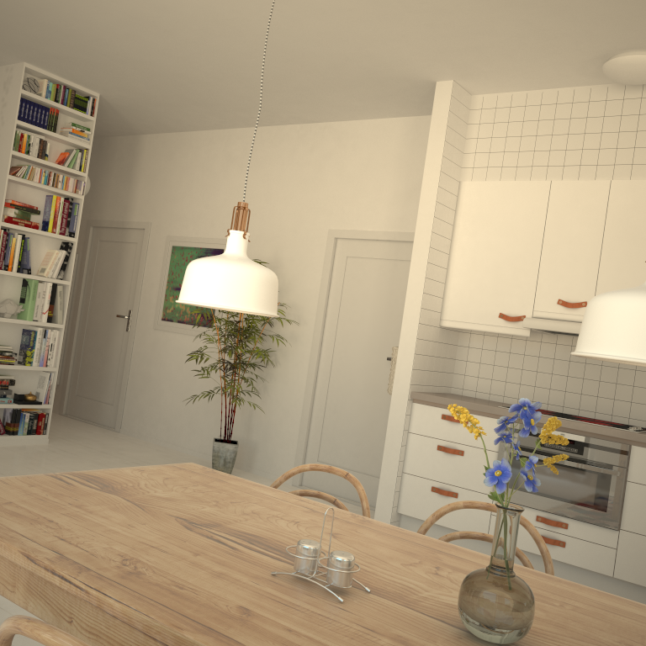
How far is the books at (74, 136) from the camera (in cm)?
610.4
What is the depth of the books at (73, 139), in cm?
610.3
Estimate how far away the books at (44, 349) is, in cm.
603.3
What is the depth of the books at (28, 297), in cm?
591.4
